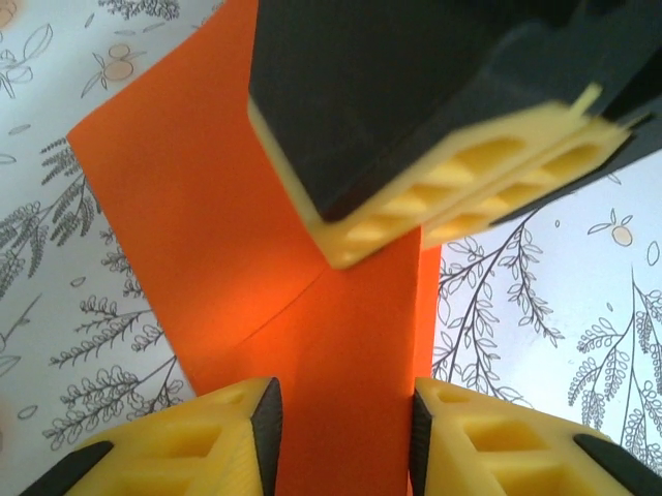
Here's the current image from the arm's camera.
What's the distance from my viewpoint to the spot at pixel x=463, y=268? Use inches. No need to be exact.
5 inches
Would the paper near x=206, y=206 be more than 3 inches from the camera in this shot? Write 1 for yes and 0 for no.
1
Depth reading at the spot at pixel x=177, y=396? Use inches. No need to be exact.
4 inches
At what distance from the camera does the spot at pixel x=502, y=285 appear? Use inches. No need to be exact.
5 inches
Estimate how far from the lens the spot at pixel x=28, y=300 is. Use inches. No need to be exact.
5 inches
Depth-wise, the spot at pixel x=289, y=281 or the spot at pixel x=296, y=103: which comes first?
the spot at pixel x=296, y=103
